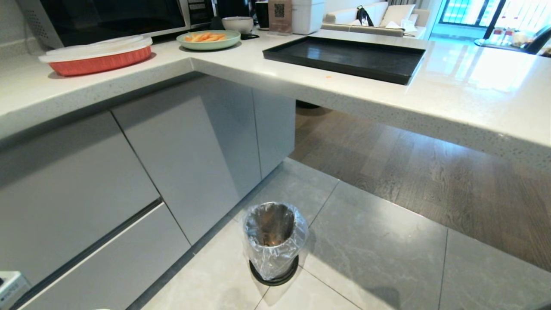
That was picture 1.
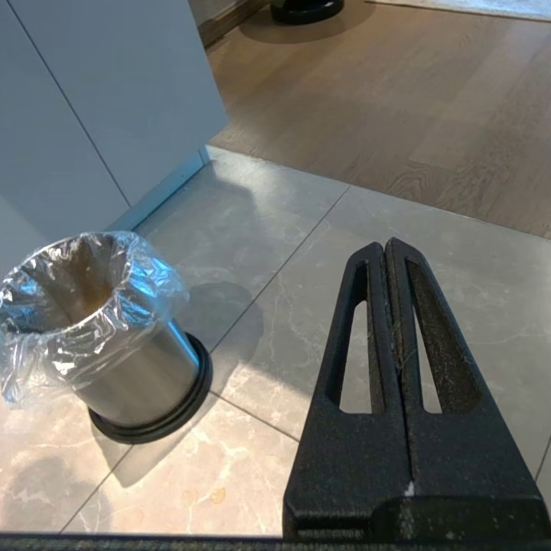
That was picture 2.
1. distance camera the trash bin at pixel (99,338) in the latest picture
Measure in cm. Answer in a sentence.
Relative to the camera, the trash bin at pixel (99,338) in the latest picture sits at a depth of 62.3 centimetres.
